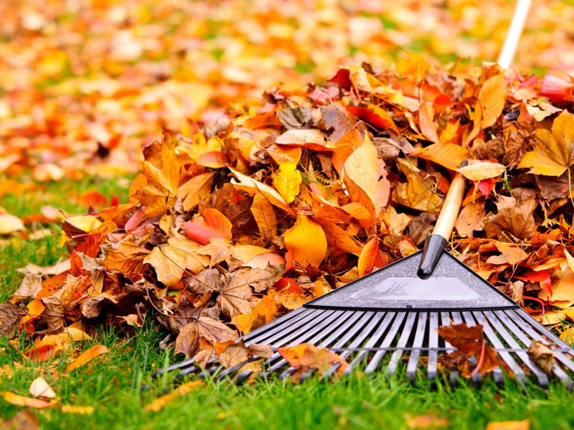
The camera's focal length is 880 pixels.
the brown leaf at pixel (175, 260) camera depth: 141 centimeters
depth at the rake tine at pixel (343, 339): 126 centimeters
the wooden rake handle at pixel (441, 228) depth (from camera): 141 centimeters
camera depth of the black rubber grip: 136 centimeters
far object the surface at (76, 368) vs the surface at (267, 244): The surface at (267, 244)
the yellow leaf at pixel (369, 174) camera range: 143 centimeters
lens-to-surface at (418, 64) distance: 179 centimeters
